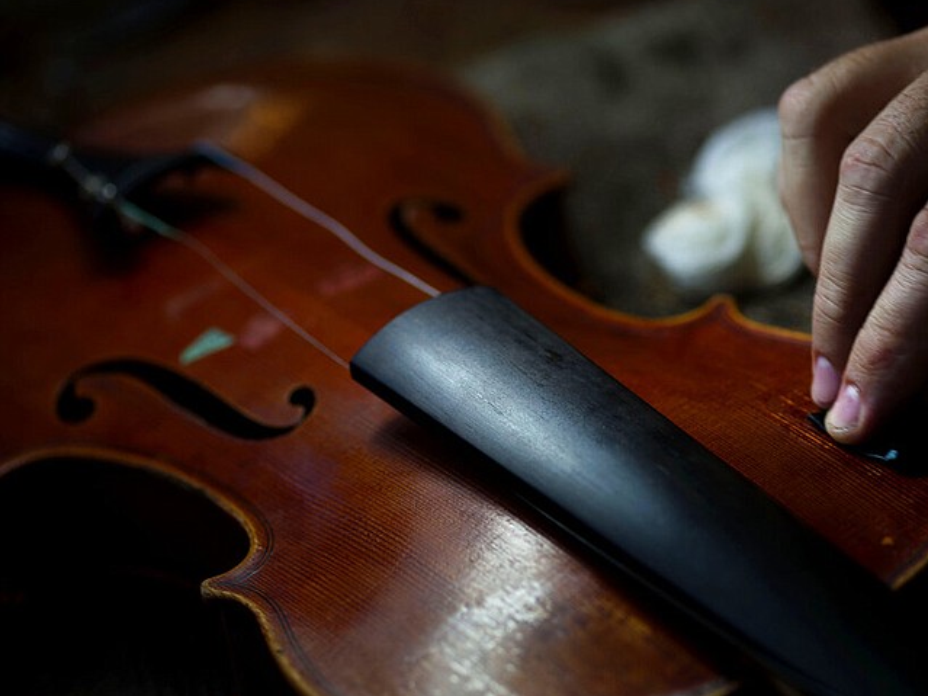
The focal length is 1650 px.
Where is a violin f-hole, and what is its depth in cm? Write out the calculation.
Position in the image: (179, 400)
Endpoints: (66, 382), (307, 417)
Apparent size = sqrt((307 - 66)^2 + (417 - 382)^2) = 244 px
Actual size: about 6.8 cm
Distance from the camera = focal length * actual size / apparent size = 1650 * 6.8 / 244 = 46.0 cm
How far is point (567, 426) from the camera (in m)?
0.383
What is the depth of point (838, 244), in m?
0.391
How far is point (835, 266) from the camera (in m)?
0.393
